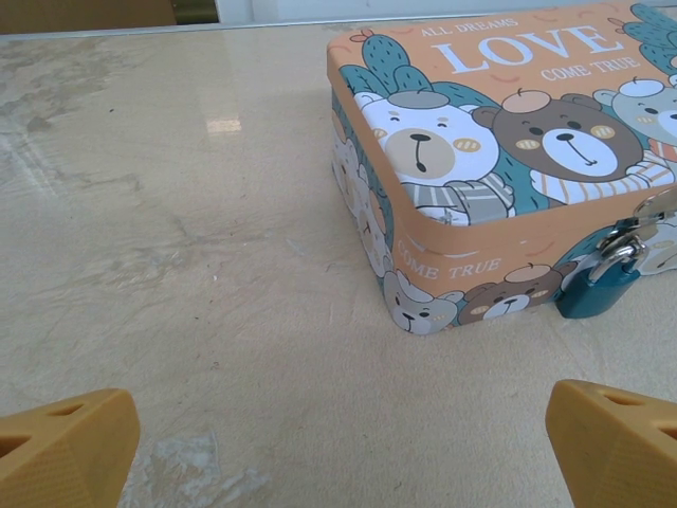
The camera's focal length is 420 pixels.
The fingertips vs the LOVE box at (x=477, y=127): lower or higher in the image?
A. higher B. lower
B. lower
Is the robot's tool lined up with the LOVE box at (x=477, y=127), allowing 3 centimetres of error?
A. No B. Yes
A. No
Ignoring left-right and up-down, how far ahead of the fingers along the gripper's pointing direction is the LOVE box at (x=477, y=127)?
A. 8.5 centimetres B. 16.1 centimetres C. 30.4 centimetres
A. 8.5 centimetres
